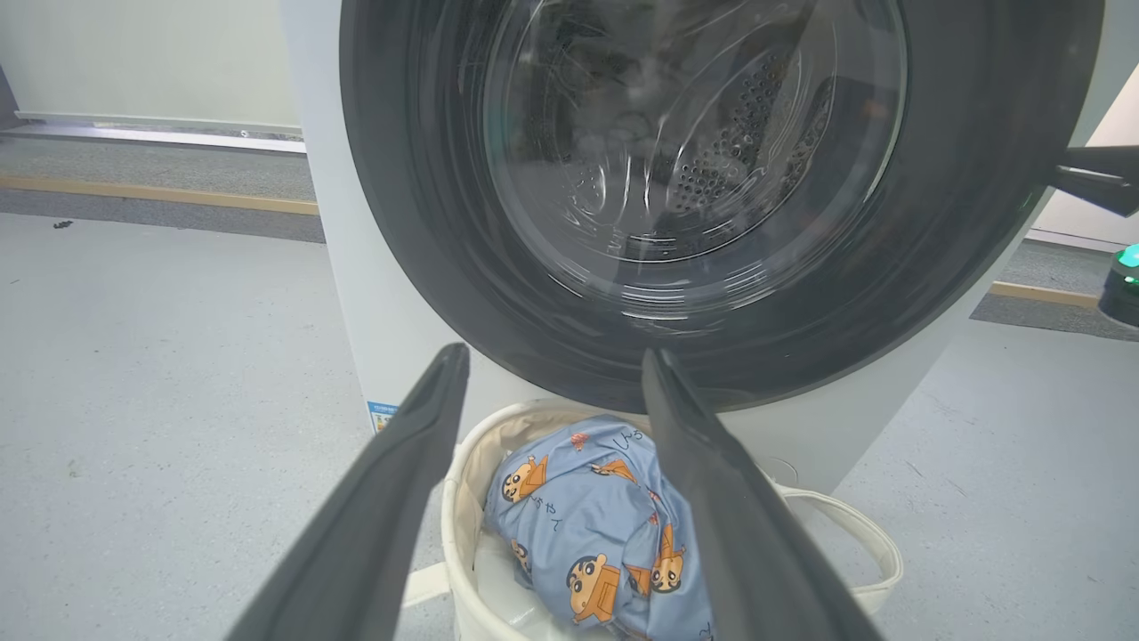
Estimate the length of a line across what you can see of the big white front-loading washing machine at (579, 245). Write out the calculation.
Physical size ≈ 50.8 cm
Edge pixels: (328, 245), (1012, 245)
Apparent size = 1012 − 328 = 684 px
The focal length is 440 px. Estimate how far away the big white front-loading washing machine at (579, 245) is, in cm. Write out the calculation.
Distance = focal length × physical size / apparent size = 440 × 50.8 / 684 = 32.7 cm
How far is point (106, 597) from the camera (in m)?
0.402
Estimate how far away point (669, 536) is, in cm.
33.5
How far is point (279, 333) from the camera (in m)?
0.730
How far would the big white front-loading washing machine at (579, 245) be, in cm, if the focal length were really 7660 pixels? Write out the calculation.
Distance = focal length × physical size / apparent size = 7660 × 50.8 / 684 = 568.9 cm
